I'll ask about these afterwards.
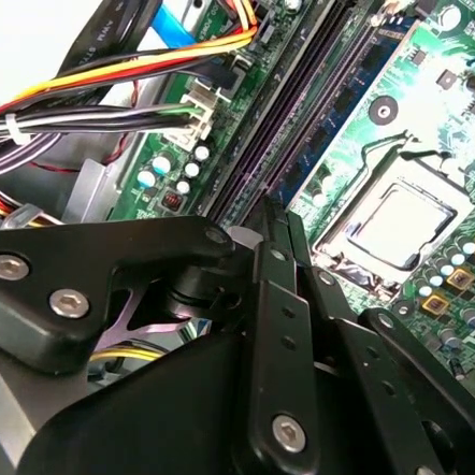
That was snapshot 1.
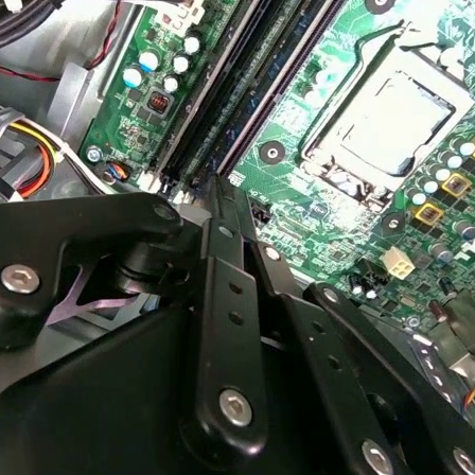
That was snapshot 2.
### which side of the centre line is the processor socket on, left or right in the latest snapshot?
right

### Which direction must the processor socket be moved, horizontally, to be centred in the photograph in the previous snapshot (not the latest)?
left

